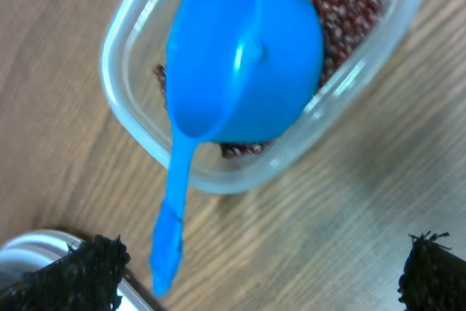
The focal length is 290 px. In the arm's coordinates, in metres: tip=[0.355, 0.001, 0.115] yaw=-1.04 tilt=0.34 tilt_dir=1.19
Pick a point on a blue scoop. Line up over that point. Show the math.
Blue scoop: pixel (261, 79)
Where the gripper would land: (303, 166)
Offset right in the image ~ -0.010 m
Offset up in the image ~ 0.058 m
Image right, in the arm's axes = (cos(yaw), sin(yaw)) = (cos(-1.04), sin(-1.04)) = (0.506, -0.862)
Image up, in the arm's axes = (-sin(yaw), cos(yaw)) = (0.862, 0.506)
Move = offset right * image right + offset up * image up = -0.010 * (0.506, -0.862) + 0.058 * (0.862, 0.506) = (0.045, 0.038) m
New position = tip + move = (0.355, 0.001) + (0.045, 0.038) = (0.400, 0.039) m
Distance to move = sqrt(0.045**2 + 0.038**2) = 0.059 m
Lined up before the move (within 0.02 m)? 0.059 >= 0.02, so no
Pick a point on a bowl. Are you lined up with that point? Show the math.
Bowl: pixel (139, 28)
Where the gripper would land: (303, 166)
Offset right in the image ~ -0.082 m
Offset up in the image ~ 0.087 m
Image right, in the arm's axes = (cos(yaw), sin(yaw)) = (cos(-1.04), sin(-1.04)) = (0.506, -0.862)
Image up, in the arm's axes = (-sin(yaw), cos(yaw)) = (0.862, 0.506)
Move = offset right * image right + offset up * image up = -0.082 * (0.506, -0.862) + 0.087 * (0.862, 0.506) = (0.034, 0.115) m
New position = tip + move = (0.355, 0.001) + (0.034, 0.115) = (0.389, 0.116) m
Distance to move = sqrt(0.034**2 + 0.115**2) = 0.120 m
Lined up (within 0.02 m)? 0.120 >= 0.02, so no
